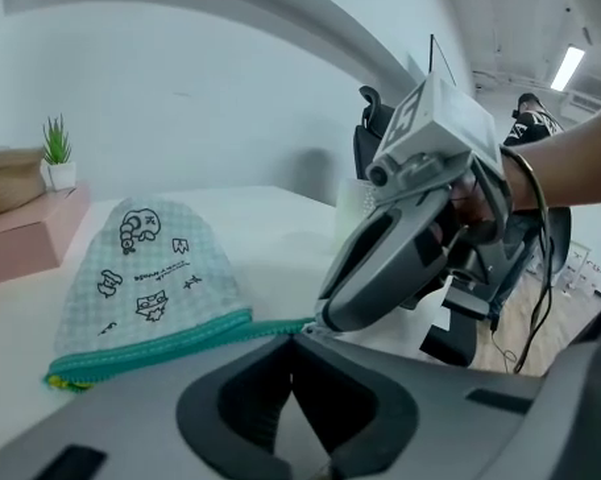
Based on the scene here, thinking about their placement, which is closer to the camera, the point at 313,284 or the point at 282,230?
the point at 313,284

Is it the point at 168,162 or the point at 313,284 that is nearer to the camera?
the point at 313,284

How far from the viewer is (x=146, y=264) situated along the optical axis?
0.490ft

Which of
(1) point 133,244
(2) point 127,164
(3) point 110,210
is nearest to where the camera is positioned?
(1) point 133,244

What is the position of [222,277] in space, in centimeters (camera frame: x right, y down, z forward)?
(-6.9, 3.3, 16.6)

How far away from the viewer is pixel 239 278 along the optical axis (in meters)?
0.20

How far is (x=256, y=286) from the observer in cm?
19.0

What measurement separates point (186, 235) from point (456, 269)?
0.798 ft

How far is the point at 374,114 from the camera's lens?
56.9 cm

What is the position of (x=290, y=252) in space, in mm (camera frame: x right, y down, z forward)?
(-13, 17, 264)

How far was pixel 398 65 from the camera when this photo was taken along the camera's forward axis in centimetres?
80.0

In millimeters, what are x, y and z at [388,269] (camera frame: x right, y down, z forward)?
(47, 16, 102)

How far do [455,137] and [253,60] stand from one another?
731mm

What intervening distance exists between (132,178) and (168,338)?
57.3 centimetres

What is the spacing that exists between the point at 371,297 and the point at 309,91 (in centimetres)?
87.9

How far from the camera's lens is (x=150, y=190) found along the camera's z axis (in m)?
0.49

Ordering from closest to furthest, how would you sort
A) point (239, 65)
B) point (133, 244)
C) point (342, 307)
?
point (342, 307) < point (133, 244) < point (239, 65)

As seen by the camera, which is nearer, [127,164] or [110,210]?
[110,210]

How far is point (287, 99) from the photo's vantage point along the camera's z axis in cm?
66.4

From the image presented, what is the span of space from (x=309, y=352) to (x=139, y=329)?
112 mm

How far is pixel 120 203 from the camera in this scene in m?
0.15

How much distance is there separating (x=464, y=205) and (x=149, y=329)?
226 mm

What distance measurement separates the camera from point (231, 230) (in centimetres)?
30.4
